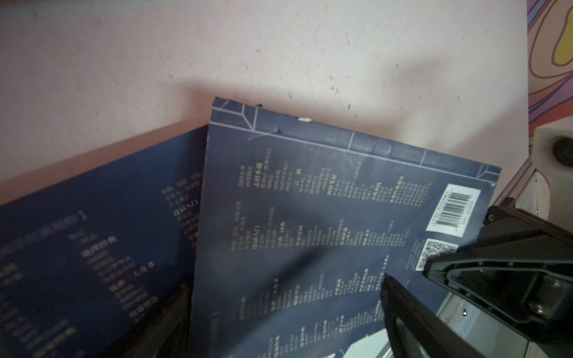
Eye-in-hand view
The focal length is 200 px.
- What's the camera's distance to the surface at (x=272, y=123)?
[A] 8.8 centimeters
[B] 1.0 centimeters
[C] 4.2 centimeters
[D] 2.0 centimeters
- A
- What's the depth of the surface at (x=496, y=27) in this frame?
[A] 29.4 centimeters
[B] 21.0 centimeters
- A
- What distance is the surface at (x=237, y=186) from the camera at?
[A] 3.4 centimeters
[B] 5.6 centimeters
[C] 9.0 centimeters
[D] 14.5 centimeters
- C
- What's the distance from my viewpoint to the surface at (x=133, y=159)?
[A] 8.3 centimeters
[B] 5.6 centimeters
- A
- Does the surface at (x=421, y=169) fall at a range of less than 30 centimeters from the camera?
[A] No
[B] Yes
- B
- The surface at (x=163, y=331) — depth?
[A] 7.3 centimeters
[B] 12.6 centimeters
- A
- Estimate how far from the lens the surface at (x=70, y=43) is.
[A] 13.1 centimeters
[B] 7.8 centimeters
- B
